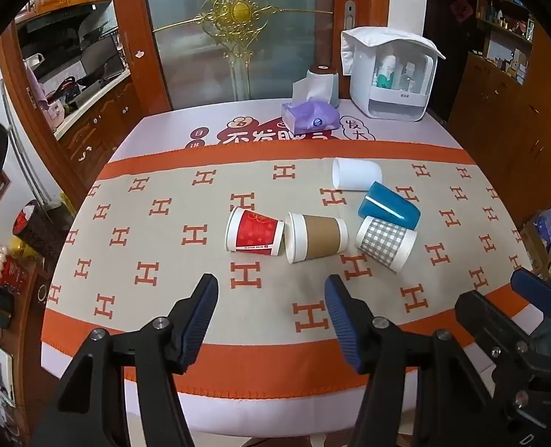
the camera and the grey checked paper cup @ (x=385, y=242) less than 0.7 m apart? Yep
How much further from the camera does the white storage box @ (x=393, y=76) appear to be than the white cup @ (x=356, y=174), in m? 0.126
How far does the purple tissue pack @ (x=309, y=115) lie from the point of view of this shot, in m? 0.550
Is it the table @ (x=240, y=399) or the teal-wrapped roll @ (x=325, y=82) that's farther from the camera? teal-wrapped roll
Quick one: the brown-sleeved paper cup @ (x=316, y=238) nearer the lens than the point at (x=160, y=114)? Yep
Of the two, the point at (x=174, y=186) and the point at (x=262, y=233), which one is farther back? point at (x=174, y=186)
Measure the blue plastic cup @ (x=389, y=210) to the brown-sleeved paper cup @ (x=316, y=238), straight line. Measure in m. 0.145
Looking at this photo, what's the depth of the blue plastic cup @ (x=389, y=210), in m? 0.353
